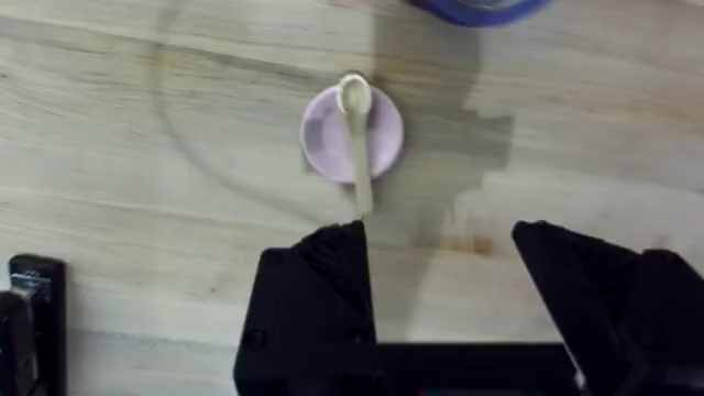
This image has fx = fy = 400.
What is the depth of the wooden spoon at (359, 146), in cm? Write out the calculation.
Actual span ≈ 10.9 cm
Endpoints: (351, 73), (368, 212)
Apparent span = √((368 − 351)² + (212 − 73)²) = 140 px
Distance = focal length × actual span / apparent span = 400 × 10.9 / 140 = 31.1 cm
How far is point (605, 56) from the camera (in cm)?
30.2
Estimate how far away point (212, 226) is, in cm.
35.0
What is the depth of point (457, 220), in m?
0.35
